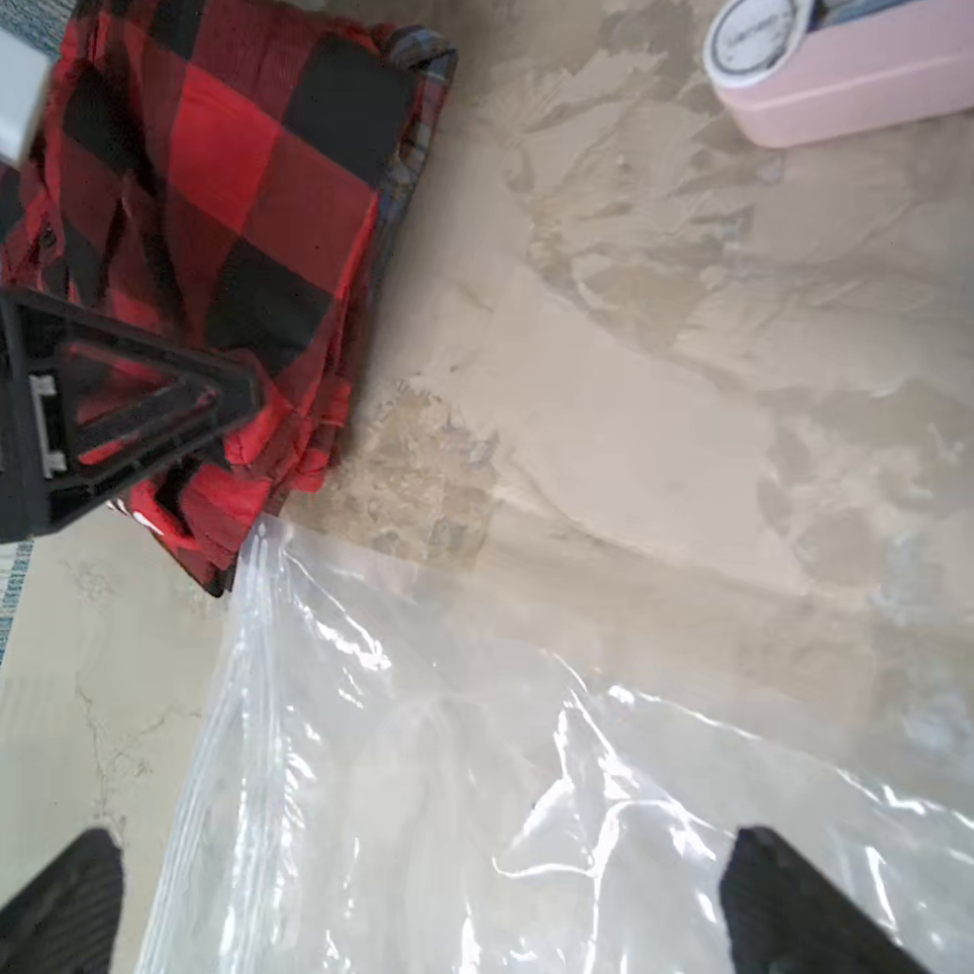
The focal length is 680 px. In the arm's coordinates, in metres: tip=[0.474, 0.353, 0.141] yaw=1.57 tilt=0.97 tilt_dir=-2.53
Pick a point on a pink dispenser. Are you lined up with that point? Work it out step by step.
Pink dispenser: at (860, 28)
Going straight down, the gripper lands at: (714, 796)
Error right in the image ≈ 0.065 m
Error up in the image ≈ 0.171 m
Image right, in the arm's axes = (cos(yaw), sin(yaw)) = (cos(1.57), sin(1.57)) = (0.001, 1.000)
Image up, in the arm's axes = (-sin(yaw), cos(yaw)) = (-1.000, 0.001)
Move = error right × image right + error up × image up = 0.065 × (0.001, 1.000) + 0.171 × (-1.000, 0.001) = (-0.171, 0.065) m
Target = tip + move = (0.474, 0.353) + (-0.171, 0.065) = (0.303, 0.418) m
Distance to move = √((-0.171)² + 0.065²) = 0.183 m
Lined up (within 0.02 m)? 0.183 ≥ 0.02, so no
